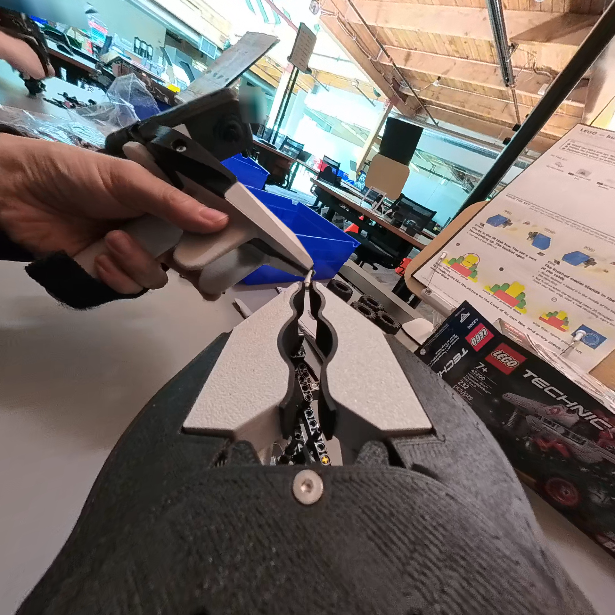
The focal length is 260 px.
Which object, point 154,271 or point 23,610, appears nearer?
point 23,610

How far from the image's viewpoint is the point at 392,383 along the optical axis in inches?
2.98

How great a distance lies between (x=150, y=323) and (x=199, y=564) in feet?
0.894

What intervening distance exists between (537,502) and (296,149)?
14.556 feet

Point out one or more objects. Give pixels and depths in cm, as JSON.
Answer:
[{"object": "blue bin", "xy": [319, 239], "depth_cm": 45.4}, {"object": "lego box", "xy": [519, 399], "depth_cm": 31.3}, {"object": "grey worktop", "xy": [83, 366], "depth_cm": 20.6}, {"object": "instruction board", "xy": [532, 233], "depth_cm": 45.1}, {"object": "black lego assembly", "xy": [307, 412], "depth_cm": 19.4}]

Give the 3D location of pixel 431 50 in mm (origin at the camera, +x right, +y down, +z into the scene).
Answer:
(2382, -4927, 4952)

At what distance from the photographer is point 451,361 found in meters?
0.366

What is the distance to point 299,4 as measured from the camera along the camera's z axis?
3.969 meters

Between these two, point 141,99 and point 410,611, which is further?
point 141,99

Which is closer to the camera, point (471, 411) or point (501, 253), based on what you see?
point (471, 411)

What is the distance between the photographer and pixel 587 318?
1.262ft

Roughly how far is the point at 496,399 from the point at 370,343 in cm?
33.8

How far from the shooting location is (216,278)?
17.6 cm

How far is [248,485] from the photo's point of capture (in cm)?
5.0

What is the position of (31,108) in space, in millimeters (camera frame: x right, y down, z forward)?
(-695, -501, 649)

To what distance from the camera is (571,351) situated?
0.380m

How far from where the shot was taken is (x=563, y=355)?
1.252ft

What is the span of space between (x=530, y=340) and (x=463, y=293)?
0.149 m
